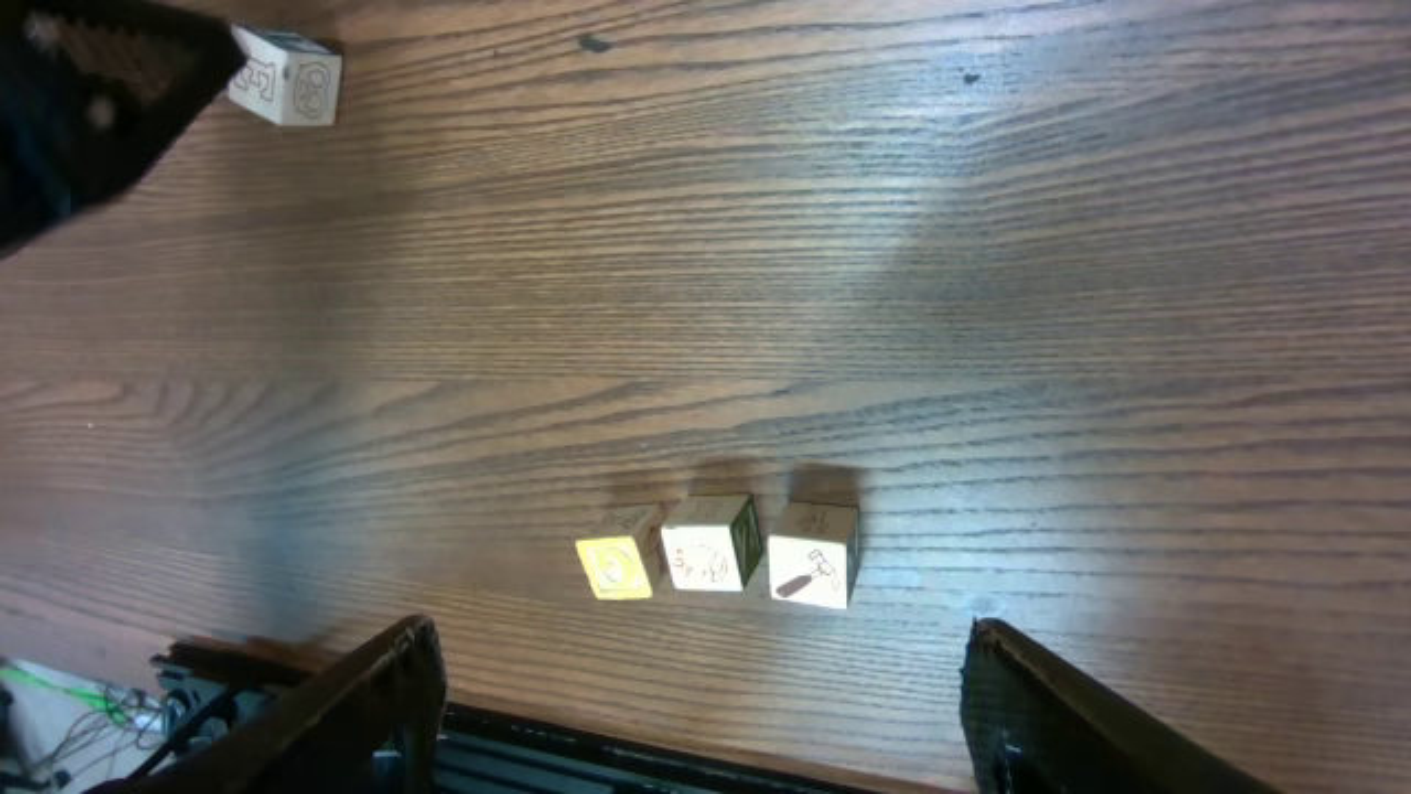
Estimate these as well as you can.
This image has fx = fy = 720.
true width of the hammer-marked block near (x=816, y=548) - 0.033 m
